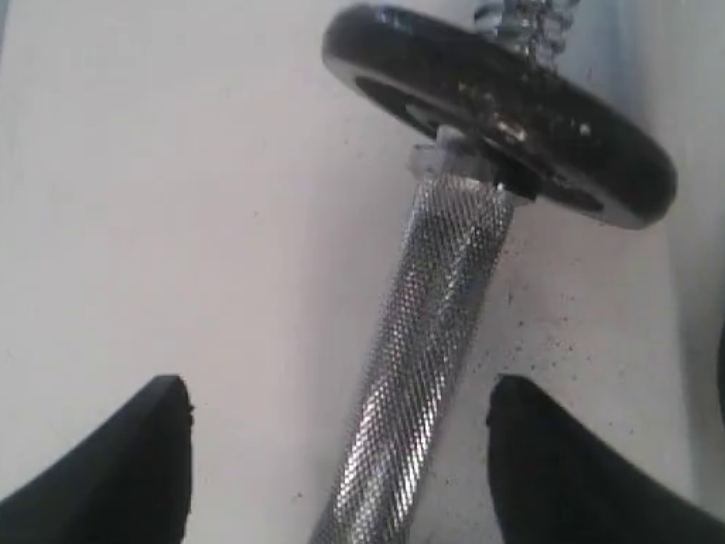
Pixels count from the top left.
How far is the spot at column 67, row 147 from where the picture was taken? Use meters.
0.376

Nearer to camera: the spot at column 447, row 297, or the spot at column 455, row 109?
spot at column 455, row 109

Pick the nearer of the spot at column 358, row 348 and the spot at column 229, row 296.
spot at column 358, row 348

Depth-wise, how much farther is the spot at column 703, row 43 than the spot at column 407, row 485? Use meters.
0.026

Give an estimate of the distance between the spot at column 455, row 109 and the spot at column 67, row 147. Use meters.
0.305

